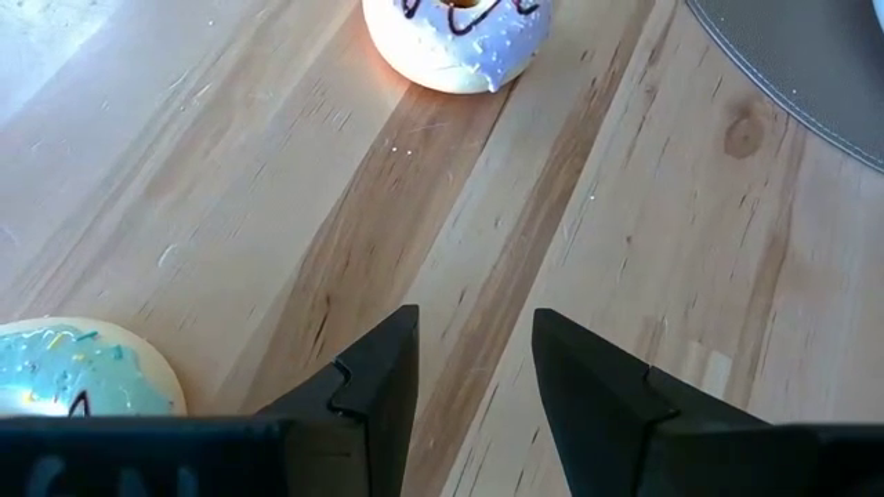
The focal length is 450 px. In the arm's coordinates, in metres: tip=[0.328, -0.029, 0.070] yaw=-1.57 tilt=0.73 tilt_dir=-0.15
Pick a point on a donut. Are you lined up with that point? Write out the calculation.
Donut: pixel (459, 43)
Going straight down, the gripper lands at: (447, 368)
Offset right in the picture ~ 0.000 m
Offset up in the picture ~ 0.128 m
Picture right, in the arm's axes = (cos(yaw), sin(yaw)) = (cos(-1.57), sin(-1.57)) = (0.001, -1.000)
Picture up, in the arm's axes = (-sin(yaw), cos(yaw)) = (1.000, 0.001)
Move = offset right * picture right + offset up * picture up = 0.000 * (0.001, -1.000) + 0.128 * (1.000, 0.001) = (0.128, 0.000) m
New position = tip + move = (0.328, -0.029) + (0.128, 0.000) = (0.456, -0.029) m
Distance to move = sqrt(0.128**2 + 0.000**2) = 0.128 m
Lined up (within 0.02 m)? 0.128 >= 0.02, so no
